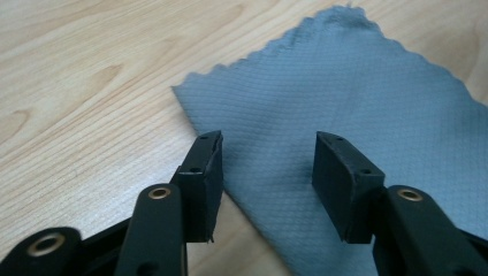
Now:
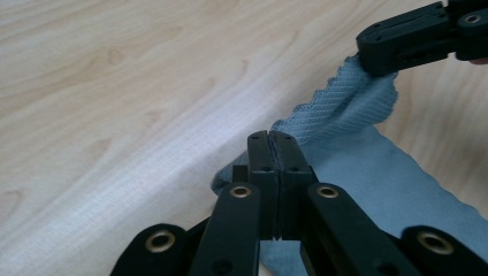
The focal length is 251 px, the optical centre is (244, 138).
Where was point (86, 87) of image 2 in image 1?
[105, 16]
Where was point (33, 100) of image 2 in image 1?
[54, 28]
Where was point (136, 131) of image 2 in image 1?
[150, 57]
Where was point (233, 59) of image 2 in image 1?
out of view
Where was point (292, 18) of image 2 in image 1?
out of view
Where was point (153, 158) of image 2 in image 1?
[165, 84]
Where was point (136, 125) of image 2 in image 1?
[151, 52]
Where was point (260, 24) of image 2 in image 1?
out of view
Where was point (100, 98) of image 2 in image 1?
[118, 26]
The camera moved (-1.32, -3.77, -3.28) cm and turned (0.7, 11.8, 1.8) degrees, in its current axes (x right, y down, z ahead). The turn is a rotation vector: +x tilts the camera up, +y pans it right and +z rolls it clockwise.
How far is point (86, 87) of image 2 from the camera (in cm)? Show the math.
In image 1: (105, 16)
Lens distortion: small
With the camera's turn undone = (105, 16) rotated by (-0.7, -11.8, -1.8) degrees = (24, 7)
Parallax in y = 7 - 87 = -80 px
Pixels from centre = 7 - 138 = -131 px
Depth = (focal length * move down - pixels from centre * move ahead) / parallax = (251 * (-3.77) - (-131) * (-3.28)) / (-80) = (-946.27 - 429.68) / (-80) = -1375.95 / (-80) = 17.2 cm
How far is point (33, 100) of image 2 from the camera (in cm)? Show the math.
In image 1: (54, 28)
Lens distortion: small
With the camera's turn undone = (54, 28) rotated by (-0.7, -11.8, -1.8) degrees = (-47, 17)
Parallax in y = 17 - 100 = -83 px
Pixels from centre = 17 - 138 = -121 px
Depth = (focal length * move down - pixels from centre * move ahead) / parallax = (251 * (-3.77) - (-121) * (-3.28)) / (-83) = (-946.27 - 396.88) / (-83) = -1343.15 / (-83) = 16.2 cm
